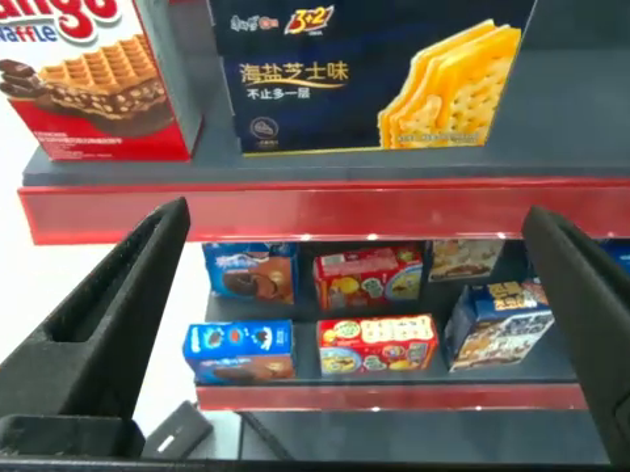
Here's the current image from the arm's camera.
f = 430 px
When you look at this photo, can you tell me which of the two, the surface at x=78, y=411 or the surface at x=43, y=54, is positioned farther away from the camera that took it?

the surface at x=43, y=54

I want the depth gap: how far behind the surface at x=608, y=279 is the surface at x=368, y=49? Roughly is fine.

13 centimetres

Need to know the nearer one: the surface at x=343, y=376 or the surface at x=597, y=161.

the surface at x=597, y=161

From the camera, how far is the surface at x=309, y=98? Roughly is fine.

24 centimetres

